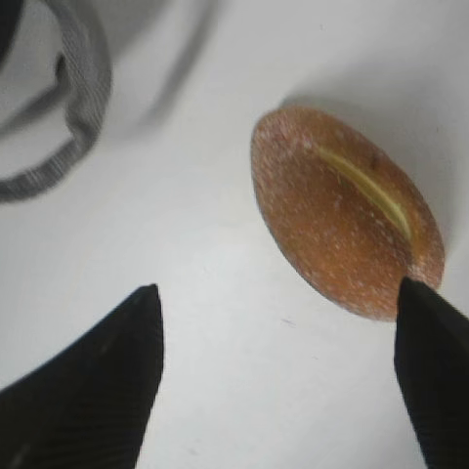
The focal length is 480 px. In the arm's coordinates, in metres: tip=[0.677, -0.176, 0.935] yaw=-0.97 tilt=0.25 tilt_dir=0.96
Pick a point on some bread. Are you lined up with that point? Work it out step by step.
Bread: pixel (348, 210)
Going straight down, the gripper lands at: (292, 239)
Gap right in the picture ≈ 0.023 m
Gap up in the picture ≈ 0.014 m
Picture right, in the arm's axes = (cos(yaw), sin(yaw)) = (cos(-0.97), sin(-0.97)) = (0.565, -0.825)
Picture up, in the arm's axes = (-sin(yaw), cos(yaw)) = (0.825, 0.565)
Move = gap right · picture right + gap up · picture up = 0.023 · (0.565, -0.825) + 0.014 · (0.825, 0.565) = (0.025, -0.011) m
Target = tip + move = (0.677, -0.176) + (0.025, -0.011) = (0.702, -0.187) m
Length of the move = √(0.025² + (-0.011)²) = 0.027 m
Lined up (within 0.02 m)? 0.027 ≥ 0.02, so no
